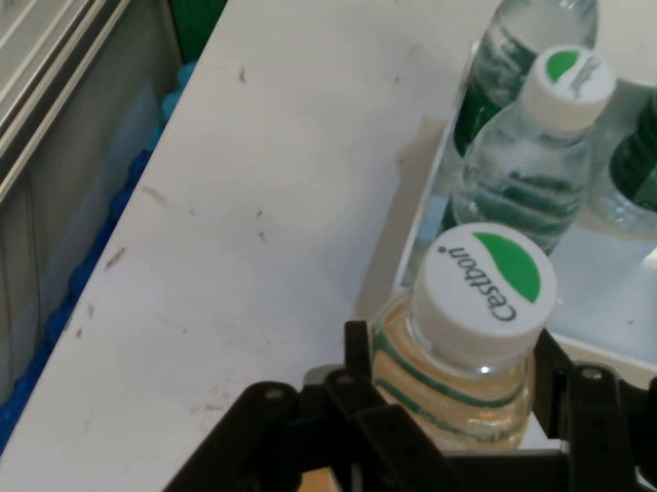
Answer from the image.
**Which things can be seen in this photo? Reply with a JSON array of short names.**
["plastic bottles", "black gripper", "white tray", "white table", "blue bumpy-edged object", "metal rails"]

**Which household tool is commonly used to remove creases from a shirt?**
An iron

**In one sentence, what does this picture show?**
A black gripper holds a clear plastic bottle with a white cap above a white surface, beside a tray of similar bottles.

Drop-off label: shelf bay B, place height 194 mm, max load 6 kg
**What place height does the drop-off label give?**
194 mm

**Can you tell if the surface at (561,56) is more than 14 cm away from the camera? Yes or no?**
Yes.

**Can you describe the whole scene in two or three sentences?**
Seen from above, a black gripper is closed around a capped bottle near the bottom of the view. More clear bottles with green labels stand in a white tray on the right. The white tabletop has scattered dark scuffs, and something blue and some metal rails are visible past its left edge.

